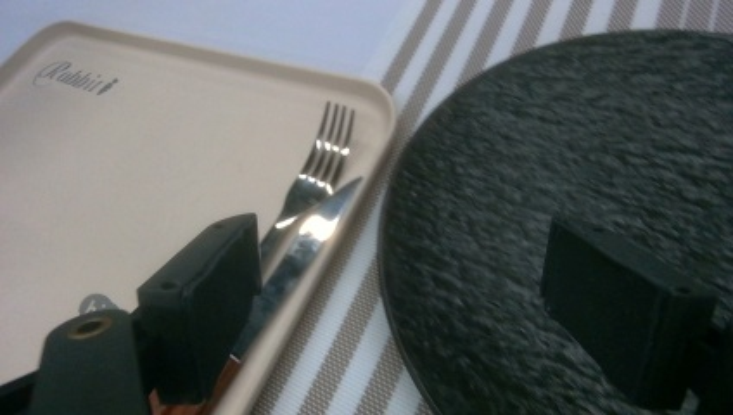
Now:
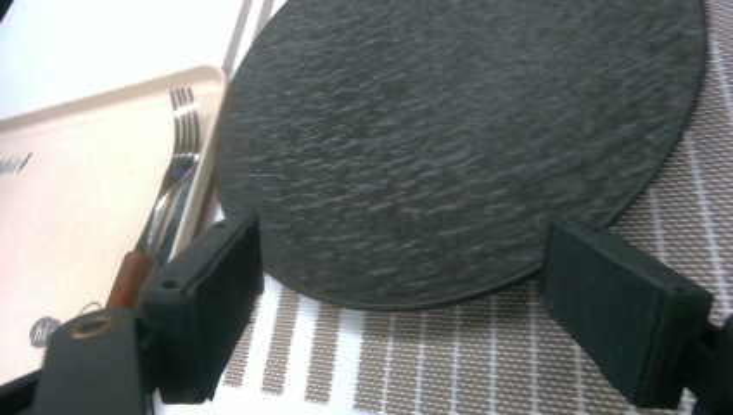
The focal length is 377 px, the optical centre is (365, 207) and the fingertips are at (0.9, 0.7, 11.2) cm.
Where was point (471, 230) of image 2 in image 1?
out of view
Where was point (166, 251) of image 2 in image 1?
[274, 289]
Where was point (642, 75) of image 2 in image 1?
out of view
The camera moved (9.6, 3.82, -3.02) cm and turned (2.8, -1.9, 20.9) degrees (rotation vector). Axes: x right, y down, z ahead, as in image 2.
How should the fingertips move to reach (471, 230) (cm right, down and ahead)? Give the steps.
In image 1: out of view, so can't triangulate
Depth ~ 13.0 cm
Right of the camera = (x - centre x) * depth / focal length = (471 - 365) * 13.0 / 377 = 3.7 cm
Down from the camera = (y - centre y) * depth / focal length = (230 - 207) * 13.0 / 377 = 0.8 cm
From the fingertips = (right, down, depth) - fingertips = (3.7, 0.8, 13.0) - (0.9, 0.7, 11.2) = (2.8, 0.1, 1.8) cm
Between the fingers? no
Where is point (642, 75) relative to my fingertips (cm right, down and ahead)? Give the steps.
In image 1: out of view, so can't triangulate
Depth ~ 11.9 cm
Right of the camera = (x - centre x) * depth / focal length = (642 - 365) * 11.9 / 377 = 8.7 cm
Down from the camera = (y - centre y) * depth / focal length = (75 - 207) * 11.9 / 377 = -4.2 cm
From the fingertips = (right, down, depth) - fingertips = (8.7, -4.2, 11.9) - (0.9, 0.7, 11.2) = (7.8, -4.9, 0.7) cm
Between the fingers? no
